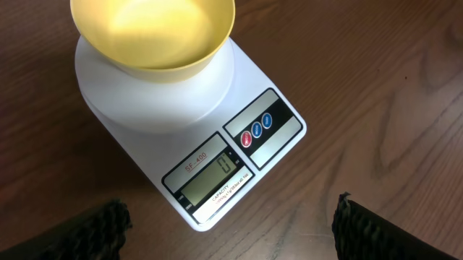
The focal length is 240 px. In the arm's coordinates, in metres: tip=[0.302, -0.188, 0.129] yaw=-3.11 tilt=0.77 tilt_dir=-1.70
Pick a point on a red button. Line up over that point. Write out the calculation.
Red button: pixel (247, 137)
Spot straight below the gripper: (212, 207)
Error right in the image ~ 0.031 m
Error up in the image ~ 0.064 m
Image right, in the arm's axes = (cos(yaw), sin(yaw)) = (cos(-3.11), sin(-3.11)) = (-1.000, -0.032)
Image up, in the arm's axes = (-sin(yaw), cos(yaw)) = (0.032, -1.000)
Move = error right * image right + error up * image up = 0.031 * (-1.000, -0.032) + 0.064 * (0.032, -1.000) = (-0.029, -0.065) m
Target = tip + move = (0.302, -0.188) + (-0.029, -0.065) = (0.273, -0.253) m
Distance to move = sqrt((-0.029)**2 + (-0.065)**2) = 0.071 m
Lined up before the move (within 0.02 m)? 0.071 >= 0.02, so no
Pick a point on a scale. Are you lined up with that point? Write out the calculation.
Scale: pixel (206, 129)
Spot straight below the gripper: (212, 207)
Error right in the image ~ -0.008 m
Error up in the image ~ 0.069 m
Image right, in the arm's axes = (cos(yaw), sin(yaw)) = (cos(-3.11), sin(-3.11)) = (-1.000, -0.032)
Image up, in the arm's axes = (-sin(yaw), cos(yaw)) = (0.032, -1.000)
Move = error right * image right + error up * image up = -0.008 * (-1.000, -0.032) + 0.069 * (0.032, -1.000) = (0.010, -0.069) m
Target = tip + move = (0.302, -0.188) + (0.010, -0.069) = (0.312, -0.257) m
Distance to move = sqrt(0.010**2 + (-0.069)**2) = 0.070 m
Lined up (within 0.02 m)? 0.070 >= 0.02, so no
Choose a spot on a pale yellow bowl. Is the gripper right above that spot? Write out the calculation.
Pale yellow bowl: pixel (160, 37)
Spot straight below the gripper: (212, 207)
Error right in the image ~ -0.053 m
Error up in the image ~ 0.148 m
Image right, in the arm's axes = (cos(yaw), sin(yaw)) = (cos(-3.11), sin(-3.11)) = (-1.000, -0.032)
Image up, in the arm's axes = (-sin(yaw), cos(yaw)) = (0.032, -1.000)
Move = error right * image right + error up * image up = -0.053 * (-1.000, -0.032) + 0.148 * (0.032, -1.000) = (0.058, -0.146) m
Target = tip + move = (0.302, -0.188) + (0.058, -0.146) = (0.360, -0.334) m
Distance to move = sqrt(0.058**2 + (-0.146)**2) = 0.157 m
Lined up (within 0.02 m)? 0.157 >= 0.02, so no
